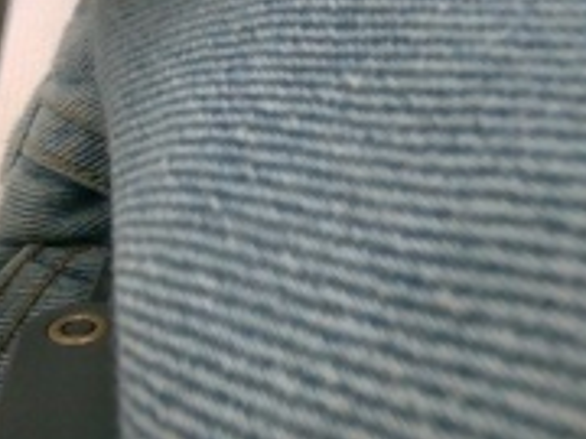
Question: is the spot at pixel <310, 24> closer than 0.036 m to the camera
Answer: no

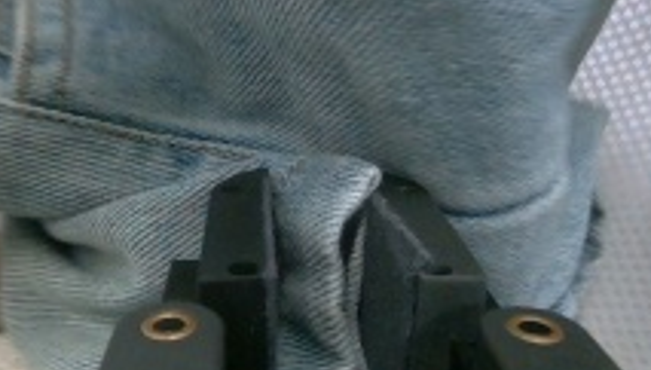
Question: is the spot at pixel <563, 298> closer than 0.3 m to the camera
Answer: yes

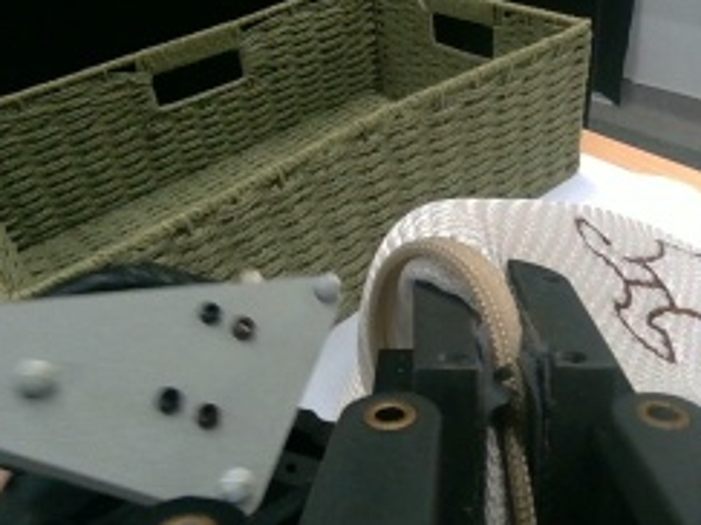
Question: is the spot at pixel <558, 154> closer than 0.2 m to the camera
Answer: no

